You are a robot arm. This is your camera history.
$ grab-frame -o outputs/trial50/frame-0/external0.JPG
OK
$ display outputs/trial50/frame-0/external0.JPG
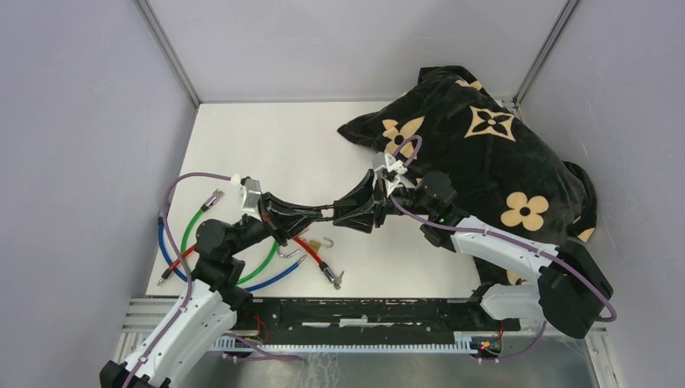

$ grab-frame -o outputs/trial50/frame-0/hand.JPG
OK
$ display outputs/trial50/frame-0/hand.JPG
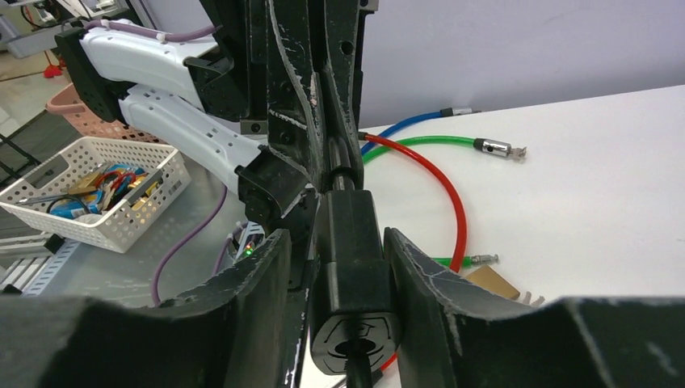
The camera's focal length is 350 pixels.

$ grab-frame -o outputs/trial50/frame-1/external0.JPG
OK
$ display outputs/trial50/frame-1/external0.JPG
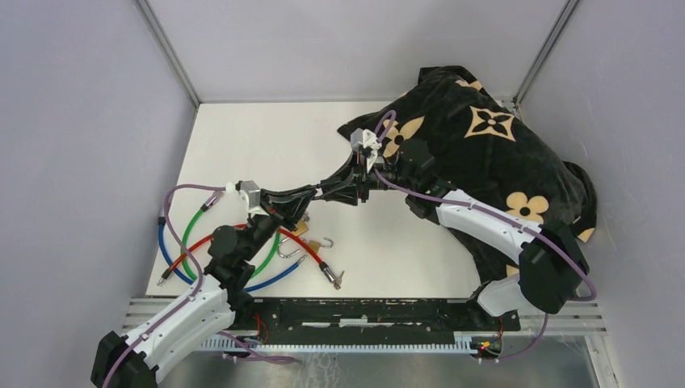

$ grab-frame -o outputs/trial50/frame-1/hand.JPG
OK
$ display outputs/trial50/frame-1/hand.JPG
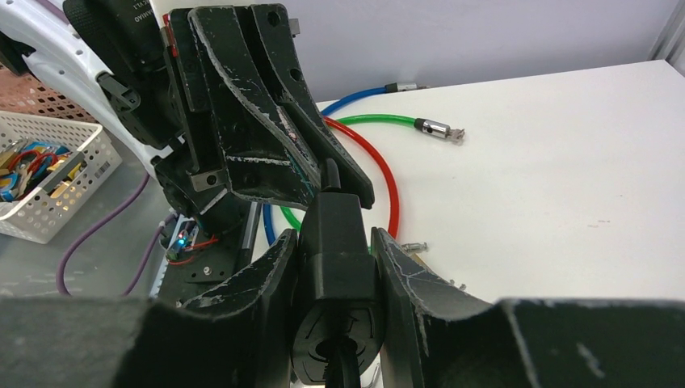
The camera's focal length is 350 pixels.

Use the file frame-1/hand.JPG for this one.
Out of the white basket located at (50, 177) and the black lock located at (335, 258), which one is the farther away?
The white basket lies farther out.
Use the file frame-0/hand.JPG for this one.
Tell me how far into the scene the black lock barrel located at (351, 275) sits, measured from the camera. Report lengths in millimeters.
102 millimeters from the camera.
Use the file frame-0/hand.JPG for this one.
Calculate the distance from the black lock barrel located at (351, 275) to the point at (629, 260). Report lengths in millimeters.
Around 451 millimeters.
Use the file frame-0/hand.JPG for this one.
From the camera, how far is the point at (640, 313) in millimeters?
34 millimeters, roughly.
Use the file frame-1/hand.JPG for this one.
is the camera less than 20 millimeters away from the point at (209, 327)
Nope
